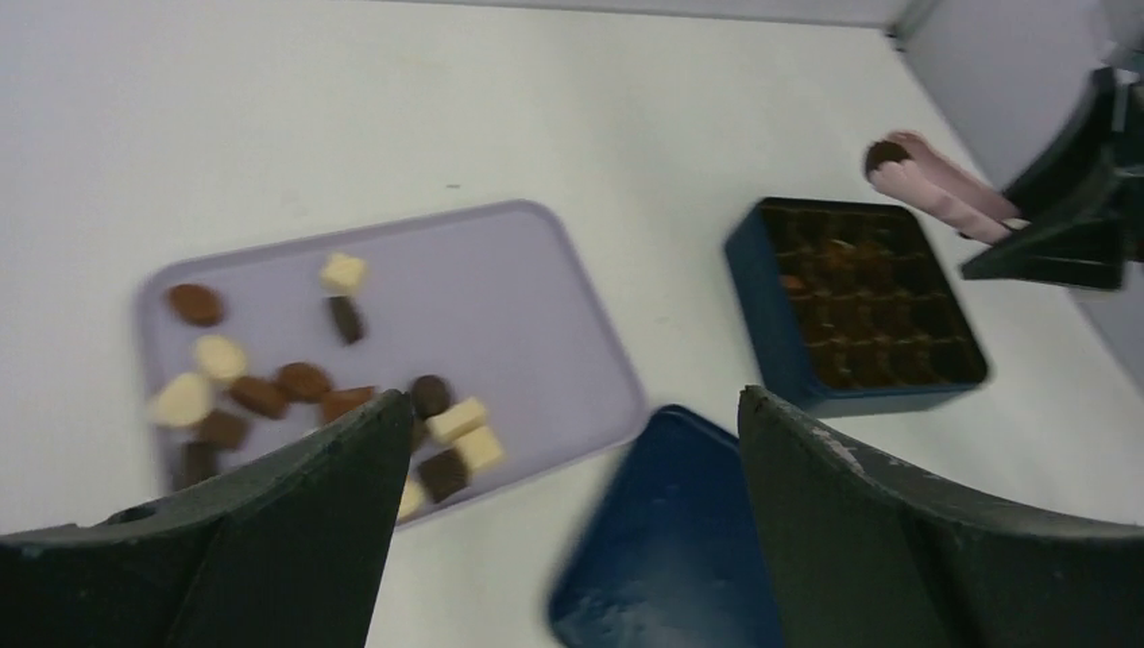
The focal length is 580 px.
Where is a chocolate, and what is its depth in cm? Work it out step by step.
Position in the image: (196, 303)
Edge pixels: (178, 285), (216, 323)
Span in pixels = sqrt((216 - 178)^2 + (323 - 285)^2) = 54 px
Actual span: about 3.5 cm
Depth = focal length * actual span / span in pixels = 580 * 3.5 / 54 = 37.6 cm
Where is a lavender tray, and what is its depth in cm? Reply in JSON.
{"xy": [478, 303], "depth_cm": 44.1}
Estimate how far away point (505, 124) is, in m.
0.536
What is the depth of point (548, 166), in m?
0.526
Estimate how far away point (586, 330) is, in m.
0.456
